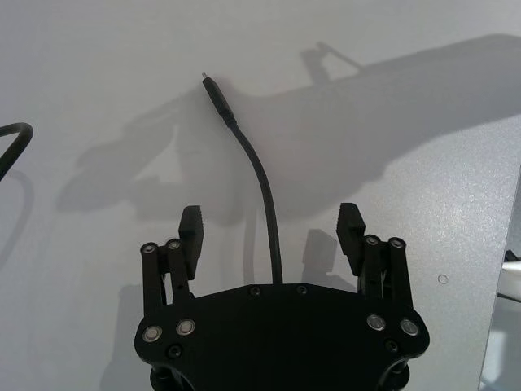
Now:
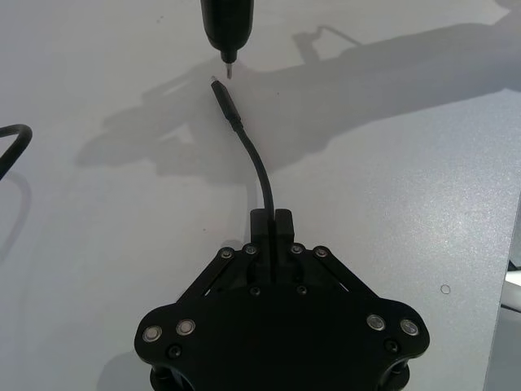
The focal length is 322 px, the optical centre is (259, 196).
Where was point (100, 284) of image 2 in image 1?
[103, 281]
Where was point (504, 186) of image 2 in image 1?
[501, 176]
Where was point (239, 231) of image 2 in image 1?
[238, 227]
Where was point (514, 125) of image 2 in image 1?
[511, 114]
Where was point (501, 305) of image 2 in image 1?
[498, 294]
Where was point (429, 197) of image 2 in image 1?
[426, 189]
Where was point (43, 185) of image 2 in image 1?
[45, 185]
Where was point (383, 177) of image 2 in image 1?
[380, 170]
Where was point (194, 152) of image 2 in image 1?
[192, 149]
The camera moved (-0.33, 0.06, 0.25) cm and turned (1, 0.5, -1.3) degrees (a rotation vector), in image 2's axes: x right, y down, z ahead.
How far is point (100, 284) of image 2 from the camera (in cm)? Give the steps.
In image 1: (103, 281)
Lens distortion: small
Without the rotation = (103, 281) rotated by (-1, -0.5, 1.3) degrees = (97, 284)
Parallax in x = 97 - 100 = -3 px, too small to triangulate
Depth by eye ~ 20.3 cm
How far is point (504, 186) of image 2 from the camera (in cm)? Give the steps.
In image 1: (501, 176)
Lens distortion: small
Without the rotation = (501, 176) rotated by (-1, -0.5, 1.3) degrees = (497, 187)
Parallax in x = 497 - 504 = -7 px, too small to triangulate
Depth by eye ~ 22.3 cm
